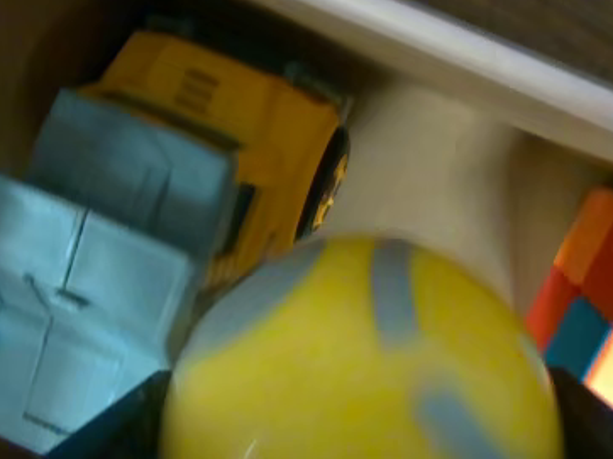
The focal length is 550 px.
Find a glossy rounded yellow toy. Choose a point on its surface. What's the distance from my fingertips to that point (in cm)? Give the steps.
Where the fingertips would meet: pixel (341, 401), depth ≈ 9.5 cm
Glossy rounded yellow toy: pixel (359, 397), depth ≈ 6.8 cm
Ahead = object depth - fingertip depth = 6.8 - 9.5 = -2.7 cm
Right of the fingertips ≈ 0.2 cm
Down from the fingertips ≈ -1.0 cm
Straight-line distance = sqrt(ahead^2 + right^2 + down^2) = sqrt((-2.7)^2 + 0.2^2 + (-1.0)^2) = 2.9 cm
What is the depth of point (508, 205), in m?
0.161
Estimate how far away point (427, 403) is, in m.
0.068
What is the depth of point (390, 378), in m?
0.069
